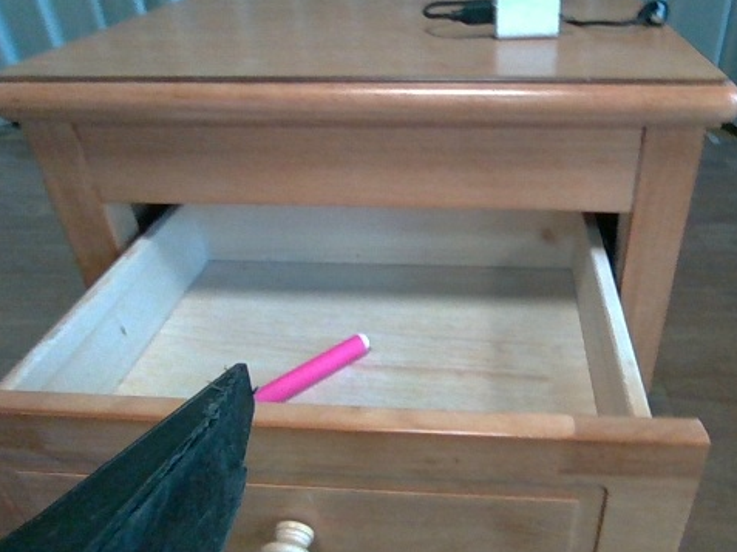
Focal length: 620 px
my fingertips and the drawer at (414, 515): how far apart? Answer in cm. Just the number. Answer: 20.8
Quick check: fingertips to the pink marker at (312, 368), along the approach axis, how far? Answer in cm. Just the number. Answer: 24.6
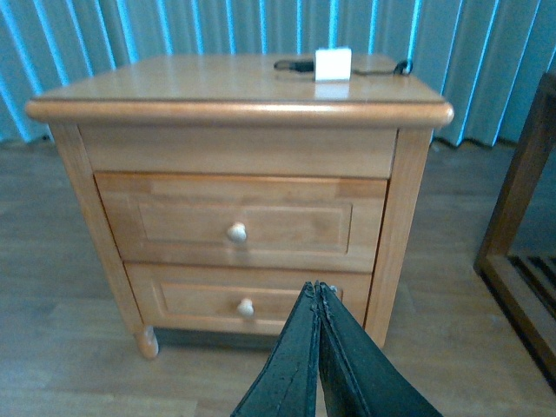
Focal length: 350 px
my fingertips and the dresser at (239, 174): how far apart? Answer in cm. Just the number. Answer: 33.5
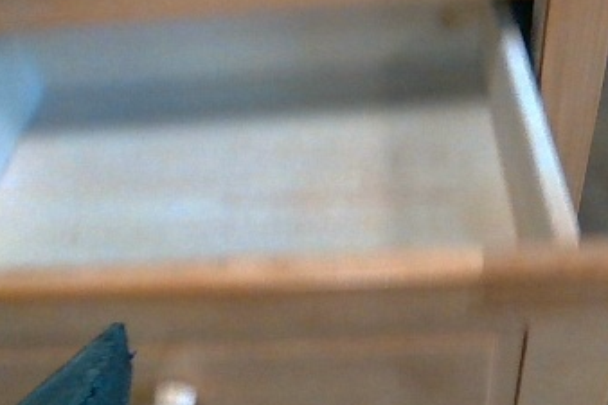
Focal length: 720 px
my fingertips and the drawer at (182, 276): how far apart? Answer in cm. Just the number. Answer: 16.3
